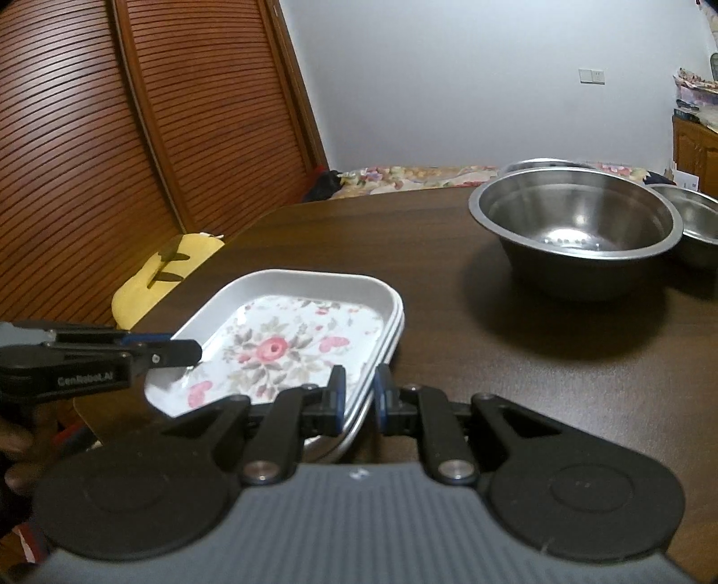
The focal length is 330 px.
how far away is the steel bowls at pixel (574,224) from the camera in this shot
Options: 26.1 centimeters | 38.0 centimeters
26.1 centimeters
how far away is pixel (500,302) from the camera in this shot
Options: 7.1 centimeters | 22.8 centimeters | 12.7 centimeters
22.8 centimeters
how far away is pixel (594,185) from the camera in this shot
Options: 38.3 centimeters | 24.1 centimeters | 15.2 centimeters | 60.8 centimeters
24.1 centimeters
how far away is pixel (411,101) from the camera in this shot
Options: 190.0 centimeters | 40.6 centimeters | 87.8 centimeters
190.0 centimeters
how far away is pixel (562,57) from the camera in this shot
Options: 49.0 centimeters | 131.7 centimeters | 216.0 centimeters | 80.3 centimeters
131.7 centimeters
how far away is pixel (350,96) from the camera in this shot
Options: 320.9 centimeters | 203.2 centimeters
203.2 centimeters
